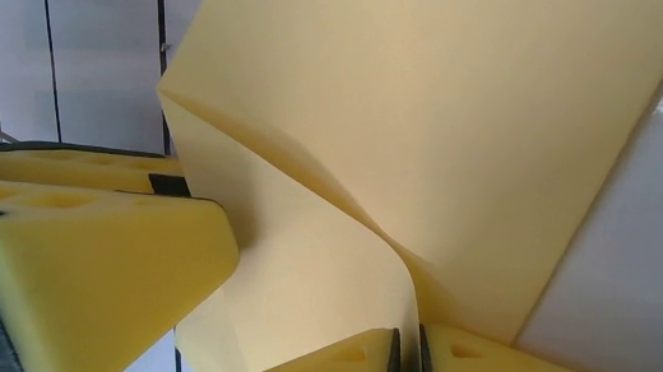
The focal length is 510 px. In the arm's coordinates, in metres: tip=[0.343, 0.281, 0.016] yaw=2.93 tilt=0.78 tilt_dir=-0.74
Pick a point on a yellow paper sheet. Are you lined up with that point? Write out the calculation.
Yellow paper sheet: at (437, 41)
Spot straight below the gripper: (409, 352)
Error right in the image ~ 0.007 m
Error up in the image ~ 0.056 m
Image right, in the arm's axes = (cos(yaw), sin(yaw)) = (cos(2.93), sin(2.93)) = (-0.978, 0.210)
Image up, in the arm's axes = (-sin(yaw), cos(yaw)) = (-0.210, -0.978)
Move = error right * image right + error up * image up = 0.007 * (-0.978, 0.210) + 0.056 * (-0.210, -0.978) = (-0.019, -0.053) m
New position = tip + move = (0.343, 0.281) + (-0.019, -0.053) = (0.324, 0.228) m
Distance to move = sqrt((-0.019)**2 + (-0.053)**2) = 0.056 m
Lined up (within 0.02 m)? 0.056 >= 0.02, so no
